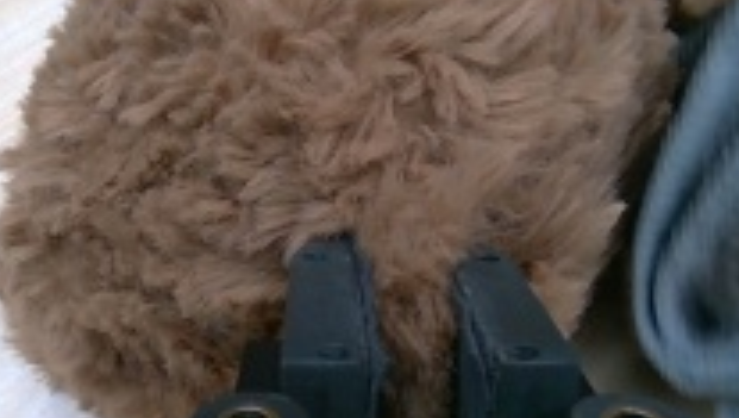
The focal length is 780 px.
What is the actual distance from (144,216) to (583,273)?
6.7cm

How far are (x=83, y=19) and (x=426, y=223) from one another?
6.4 cm

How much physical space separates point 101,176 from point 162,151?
0.041ft

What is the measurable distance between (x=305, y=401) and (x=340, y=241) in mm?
29

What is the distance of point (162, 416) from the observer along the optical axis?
4.86 inches

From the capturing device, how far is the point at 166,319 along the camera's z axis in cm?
11.5

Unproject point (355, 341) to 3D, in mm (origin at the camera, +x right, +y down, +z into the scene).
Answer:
(-2, 14, 81)

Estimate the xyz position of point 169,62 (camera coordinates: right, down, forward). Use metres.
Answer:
(-0.029, -0.021, 0.112)

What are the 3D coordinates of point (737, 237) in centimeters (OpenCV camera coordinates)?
(6.4, 0.5, 13.9)

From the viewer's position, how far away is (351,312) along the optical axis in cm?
8.6

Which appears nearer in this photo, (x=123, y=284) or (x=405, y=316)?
(x=405, y=316)

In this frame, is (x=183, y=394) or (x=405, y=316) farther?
(x=183, y=394)

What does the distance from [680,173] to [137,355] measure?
0.097 meters

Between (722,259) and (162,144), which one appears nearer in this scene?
(162,144)

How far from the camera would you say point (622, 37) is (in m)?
0.122

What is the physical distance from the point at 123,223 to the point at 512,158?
0.191 ft

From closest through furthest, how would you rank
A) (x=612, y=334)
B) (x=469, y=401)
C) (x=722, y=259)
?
(x=469, y=401) < (x=722, y=259) < (x=612, y=334)

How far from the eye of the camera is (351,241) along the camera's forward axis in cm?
10.2

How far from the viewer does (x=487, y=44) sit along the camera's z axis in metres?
0.107

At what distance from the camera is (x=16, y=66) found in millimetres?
260

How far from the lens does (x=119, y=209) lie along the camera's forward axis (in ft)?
0.383

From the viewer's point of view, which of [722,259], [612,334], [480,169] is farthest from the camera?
[612,334]

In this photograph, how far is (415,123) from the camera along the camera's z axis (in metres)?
0.106
